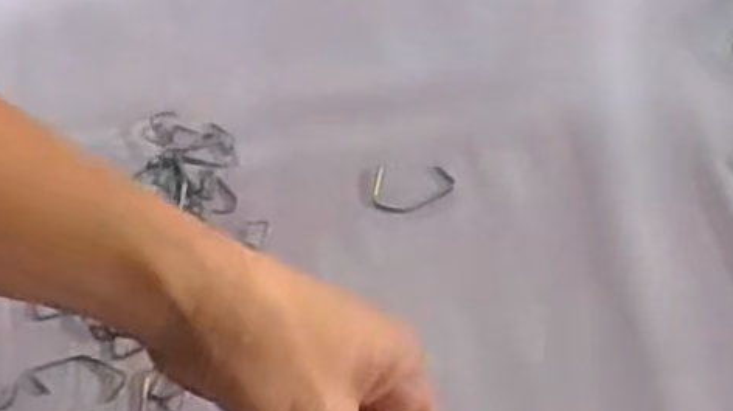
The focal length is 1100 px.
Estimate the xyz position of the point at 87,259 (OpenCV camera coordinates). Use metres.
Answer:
(-0.079, 0.015, 0.318)

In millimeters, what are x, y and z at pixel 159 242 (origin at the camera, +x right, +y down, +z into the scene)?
(-59, 11, 319)

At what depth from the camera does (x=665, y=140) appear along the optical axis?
0.503 m

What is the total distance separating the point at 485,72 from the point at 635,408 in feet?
0.562

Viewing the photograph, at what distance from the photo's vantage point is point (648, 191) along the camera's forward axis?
49.2cm

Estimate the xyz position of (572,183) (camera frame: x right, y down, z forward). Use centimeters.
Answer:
(9.3, -1.0, 49.4)

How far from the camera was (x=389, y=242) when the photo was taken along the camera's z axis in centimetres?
48.1

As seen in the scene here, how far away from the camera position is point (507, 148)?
1.648 ft

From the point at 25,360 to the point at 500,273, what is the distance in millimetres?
200

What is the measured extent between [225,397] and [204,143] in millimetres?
191

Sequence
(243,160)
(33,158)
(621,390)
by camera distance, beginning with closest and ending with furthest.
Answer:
(33,158), (621,390), (243,160)

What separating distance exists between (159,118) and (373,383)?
208 mm

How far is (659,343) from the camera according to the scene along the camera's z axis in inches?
18.11

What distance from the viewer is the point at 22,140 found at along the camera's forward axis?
12.19 inches

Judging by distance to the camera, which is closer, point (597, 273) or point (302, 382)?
point (302, 382)

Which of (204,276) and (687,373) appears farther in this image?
(687,373)

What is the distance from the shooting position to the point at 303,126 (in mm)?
507

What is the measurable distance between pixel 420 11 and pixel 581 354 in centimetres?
18.8

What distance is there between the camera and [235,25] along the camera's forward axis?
1.752 feet

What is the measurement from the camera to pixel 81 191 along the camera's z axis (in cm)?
31.3

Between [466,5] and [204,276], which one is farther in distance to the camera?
[466,5]

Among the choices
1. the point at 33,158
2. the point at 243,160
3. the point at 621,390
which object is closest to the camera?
the point at 33,158

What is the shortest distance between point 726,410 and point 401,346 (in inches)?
6.60
